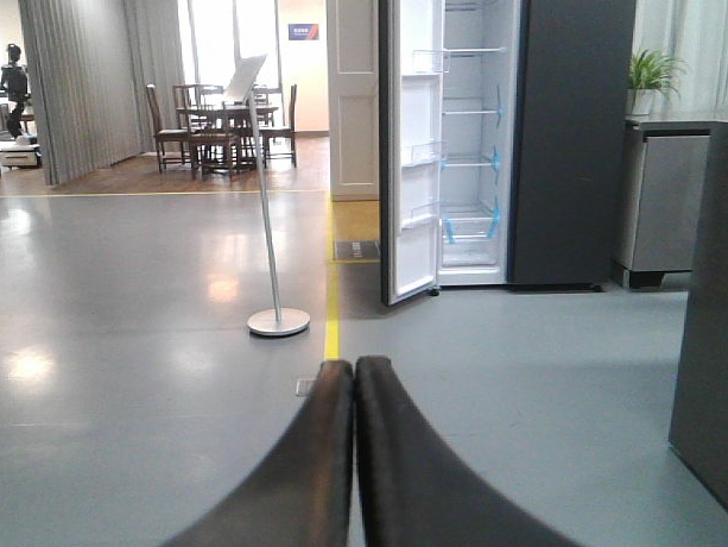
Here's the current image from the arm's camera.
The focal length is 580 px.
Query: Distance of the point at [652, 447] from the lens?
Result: Close to 1669 millimetres.
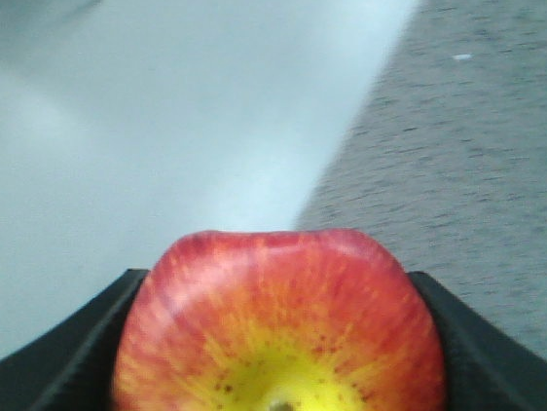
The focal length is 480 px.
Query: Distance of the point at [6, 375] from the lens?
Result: Close to 75 millimetres.
